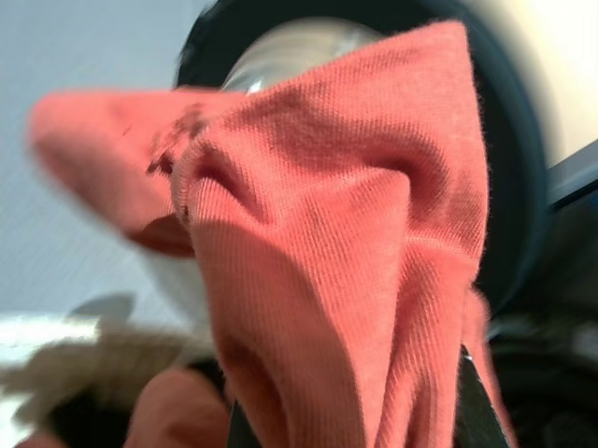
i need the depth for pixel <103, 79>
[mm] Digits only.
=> 823
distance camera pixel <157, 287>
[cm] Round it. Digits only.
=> 67
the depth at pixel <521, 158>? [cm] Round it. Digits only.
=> 27
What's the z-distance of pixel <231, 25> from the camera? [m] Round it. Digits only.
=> 0.35
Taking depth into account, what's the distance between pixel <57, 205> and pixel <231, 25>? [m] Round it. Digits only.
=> 0.50
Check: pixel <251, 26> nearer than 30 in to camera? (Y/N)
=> Y.
